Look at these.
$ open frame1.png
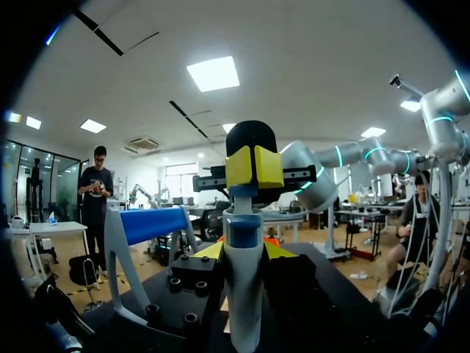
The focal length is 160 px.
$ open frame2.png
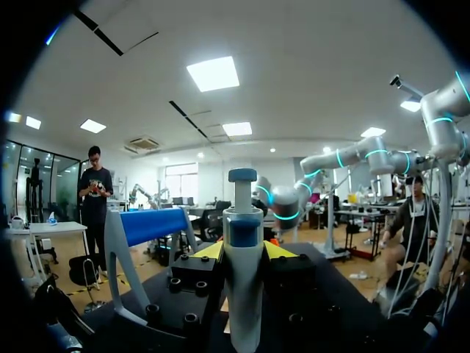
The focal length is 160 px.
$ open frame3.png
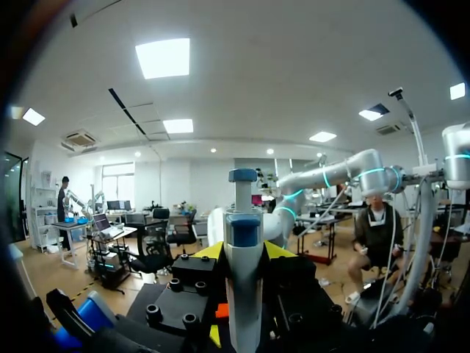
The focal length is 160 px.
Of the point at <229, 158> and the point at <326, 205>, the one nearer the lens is the point at <326, 205>.
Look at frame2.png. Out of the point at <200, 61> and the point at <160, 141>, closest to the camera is the point at <200, 61>.
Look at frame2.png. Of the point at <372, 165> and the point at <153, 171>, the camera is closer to the point at <372, 165>.
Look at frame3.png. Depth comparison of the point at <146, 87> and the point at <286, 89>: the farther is the point at <286, 89>.
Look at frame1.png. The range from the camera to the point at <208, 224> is 2.11 meters.
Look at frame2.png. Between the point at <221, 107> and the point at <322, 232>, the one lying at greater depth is the point at <322, 232>.
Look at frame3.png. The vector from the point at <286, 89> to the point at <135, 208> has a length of 5.42 meters.
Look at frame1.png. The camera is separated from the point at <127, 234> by 0.23 meters.
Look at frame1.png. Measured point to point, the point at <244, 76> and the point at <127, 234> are 2.23 meters apart.
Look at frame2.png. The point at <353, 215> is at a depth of 2.04 meters.
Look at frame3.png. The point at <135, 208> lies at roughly 4.37 meters from the camera.
